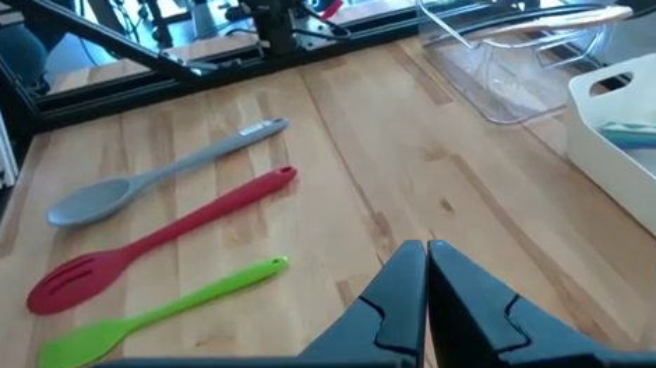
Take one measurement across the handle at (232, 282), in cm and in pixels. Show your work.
True span ≈ 13.8 cm
Edges: (132, 327), (286, 259)
Span in pixels = √((286 − 132)² + (327 − 259)²) = 168 px
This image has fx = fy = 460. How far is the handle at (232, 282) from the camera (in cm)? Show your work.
Depth = focal length × true span ÷ span in pixels = 460 × 13.8 ÷ 168 = 37.8 cm
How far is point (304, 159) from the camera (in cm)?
52.9
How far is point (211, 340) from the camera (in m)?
0.364
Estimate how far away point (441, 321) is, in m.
0.090
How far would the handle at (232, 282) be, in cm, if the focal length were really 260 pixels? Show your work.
Depth = focal length × true span ÷ span in pixels = 260 × 13.8 ÷ 168 = 21.4 cm
